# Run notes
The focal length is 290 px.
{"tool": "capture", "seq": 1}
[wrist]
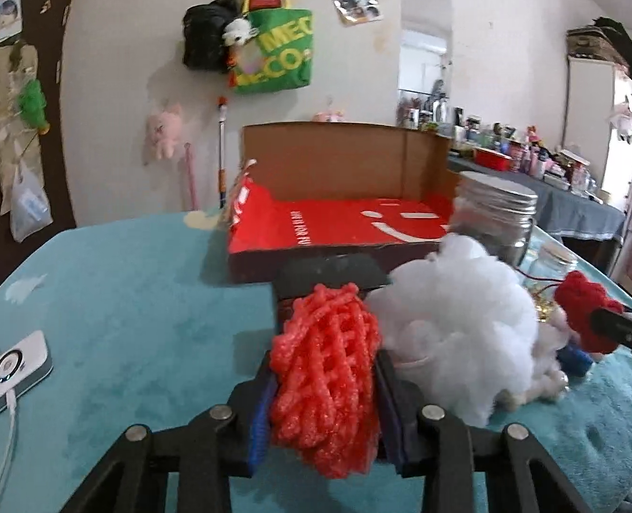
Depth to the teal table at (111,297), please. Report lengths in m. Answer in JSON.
{"estimate_m": 0.248}
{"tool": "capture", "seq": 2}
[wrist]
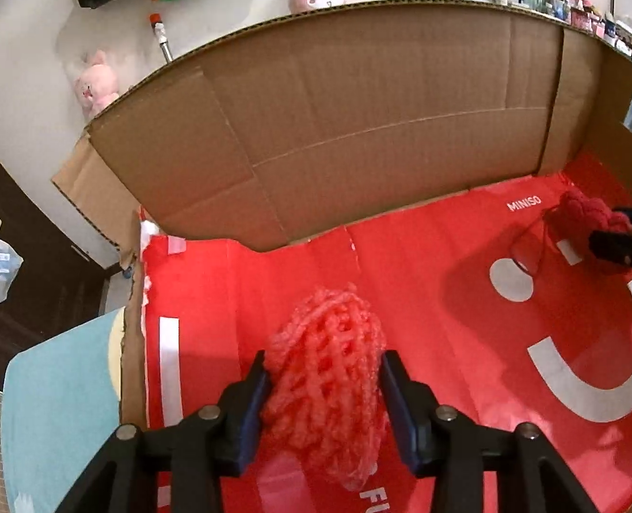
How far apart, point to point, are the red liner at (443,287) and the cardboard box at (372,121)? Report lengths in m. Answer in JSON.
{"estimate_m": 0.102}
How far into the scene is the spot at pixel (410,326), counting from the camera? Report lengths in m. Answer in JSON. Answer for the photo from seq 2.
{"estimate_m": 0.150}
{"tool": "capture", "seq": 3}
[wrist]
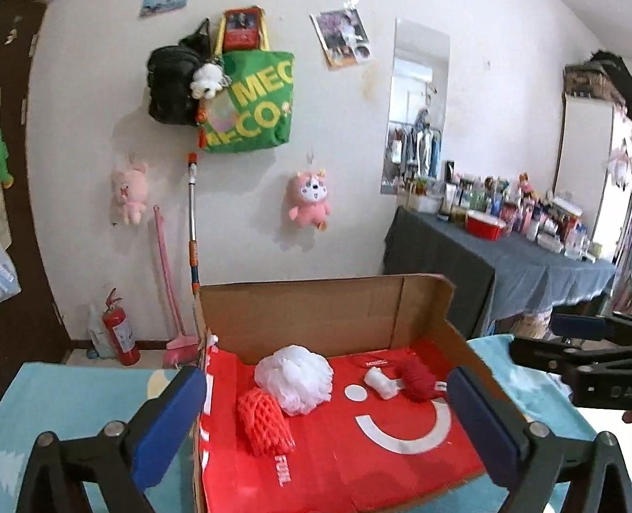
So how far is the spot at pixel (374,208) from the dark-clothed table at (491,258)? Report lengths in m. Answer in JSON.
{"estimate_m": 0.629}
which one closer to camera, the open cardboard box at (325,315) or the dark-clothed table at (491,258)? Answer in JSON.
{"estimate": "open cardboard box"}
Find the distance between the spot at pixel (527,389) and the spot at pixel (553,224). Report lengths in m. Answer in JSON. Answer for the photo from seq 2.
{"estimate_m": 0.128}
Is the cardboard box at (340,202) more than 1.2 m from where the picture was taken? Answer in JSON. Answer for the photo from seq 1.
{"estimate": false}
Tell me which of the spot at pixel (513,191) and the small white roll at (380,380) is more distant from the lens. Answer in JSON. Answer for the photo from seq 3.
{"estimate": "spot at pixel (513,191)"}
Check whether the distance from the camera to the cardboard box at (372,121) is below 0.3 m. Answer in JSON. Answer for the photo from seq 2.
{"estimate": true}
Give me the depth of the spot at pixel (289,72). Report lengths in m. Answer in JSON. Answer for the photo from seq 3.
{"estimate_m": 0.880}
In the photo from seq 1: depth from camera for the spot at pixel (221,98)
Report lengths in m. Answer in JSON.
{"estimate_m": 1.128}
